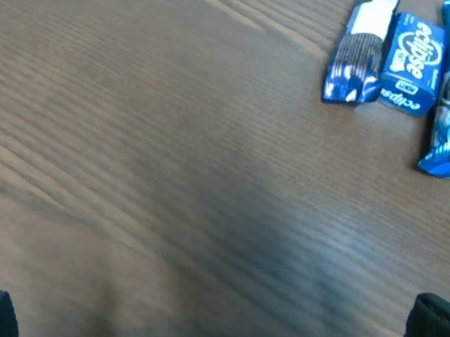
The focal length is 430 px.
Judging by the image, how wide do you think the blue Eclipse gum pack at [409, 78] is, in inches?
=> About 1.4 in.
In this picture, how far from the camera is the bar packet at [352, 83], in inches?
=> It's about 10.2 in away.
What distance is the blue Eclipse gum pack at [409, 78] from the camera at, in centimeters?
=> It's about 26.5 cm away.
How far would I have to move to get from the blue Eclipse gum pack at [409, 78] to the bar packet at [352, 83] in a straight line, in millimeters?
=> 40 mm or so.
